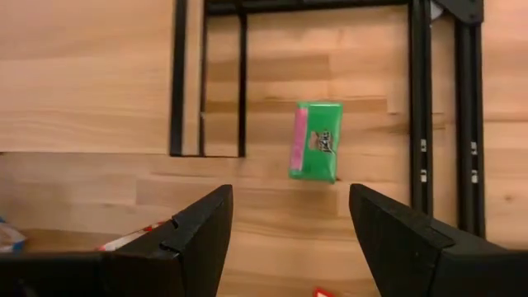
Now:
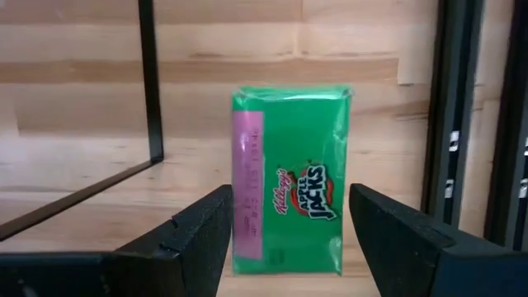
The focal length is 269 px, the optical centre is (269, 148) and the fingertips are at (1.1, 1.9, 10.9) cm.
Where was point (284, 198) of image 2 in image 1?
[313, 143]
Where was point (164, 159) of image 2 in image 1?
[246, 157]
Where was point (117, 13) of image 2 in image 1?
[227, 76]
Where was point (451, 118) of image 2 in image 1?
[419, 131]
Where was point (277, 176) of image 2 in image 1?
[311, 134]
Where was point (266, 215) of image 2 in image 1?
[305, 150]
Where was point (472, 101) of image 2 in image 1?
[432, 122]
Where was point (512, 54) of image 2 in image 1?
[457, 95]
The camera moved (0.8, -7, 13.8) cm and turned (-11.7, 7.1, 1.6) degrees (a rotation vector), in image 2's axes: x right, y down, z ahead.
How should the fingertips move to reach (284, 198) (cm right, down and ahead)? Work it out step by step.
In image 1: (313, 143)
Lens distortion: small
Corrected for the turn = (313, 143) rotated by (11.7, -7.1, -1.6) degrees = (279, 87)
Disparity in y = 87 − 198 = -111 px
Pixels from centre = 87 − 148 = -61 px
Depth = (focal length × move down − pixels from centre × move ahead) / disparity = (269 × (-7) − (-61) × 13.8) / (-111) = (-1883 − (-841.8)) / (-111) = -1041.2 / (-111) = 9.4 cm
Right of the camera = (x − centre x) × depth / focal length = (284 − 269) × 9.4 / 269 = 0.5 cm
Down from the camera = (y − centre y) × depth / focal length = (198 − 148) × 9.4 / 269 = 1.7 cm
Offset = (right, down, depth) − fingertips = (0.5, 1.7, 9.4) − (1.1, 1.9, 10.9) = (-0.6, -0.2, -1.5) cm
Would the fingertips close on that exact spot? yes
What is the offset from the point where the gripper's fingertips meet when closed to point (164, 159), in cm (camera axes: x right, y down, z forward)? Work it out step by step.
In image 1: (246, 157)
Lens distortion: small
Corrected for the turn = (246, 157) rotated by (11.7, -7.1, -1.6) degrees = (211, 102)
Disparity in y = 102 − 159 = -57 px
Pixels from centre = 102 − 148 = -46 px
Depth = (focal length × move down − pixels from centre × move ahead) / disparity = (269 × (-7) − (-46) × 13.8) / (-57) = (-1883 − (-634.8)) / (-57) = -1248.2 / (-57) = 21.9 cm
Right of the camera = (x − centre x) × depth / focal length = (164 − 269) × 21.9 / 269 = -8.5 cm
Down from the camera = (y − centre y) × depth / focal length = (159 − 148) × 21.9 / 269 = 0.9 cm
Offset = (right, down, depth) − fingertips = (-8.5, 0.9, 21.9) − (1.1, 1.9, 10.9) = (-9.6, -1.0, 11.0) cm
Would the fingertips close on that exact spot? no
